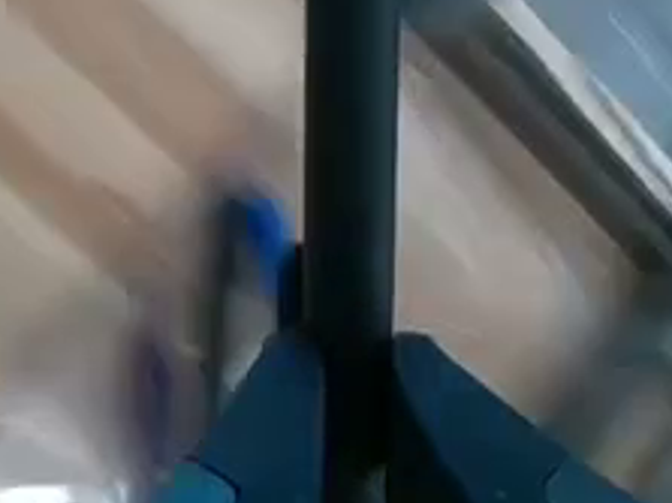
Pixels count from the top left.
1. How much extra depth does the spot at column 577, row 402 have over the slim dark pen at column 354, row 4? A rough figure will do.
299 mm.
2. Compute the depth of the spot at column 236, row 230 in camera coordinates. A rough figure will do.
The camera is 338 mm from the spot at column 236, row 230.
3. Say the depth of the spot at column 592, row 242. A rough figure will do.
403 mm or so.
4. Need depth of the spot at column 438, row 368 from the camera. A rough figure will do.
Estimated at 97 mm.
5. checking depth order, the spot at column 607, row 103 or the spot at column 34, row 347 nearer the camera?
Looks like the spot at column 34, row 347.
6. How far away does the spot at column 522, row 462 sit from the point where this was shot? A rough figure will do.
Roughly 77 mm.
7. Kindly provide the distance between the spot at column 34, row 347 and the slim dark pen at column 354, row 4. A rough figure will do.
Estimated: 242 mm.
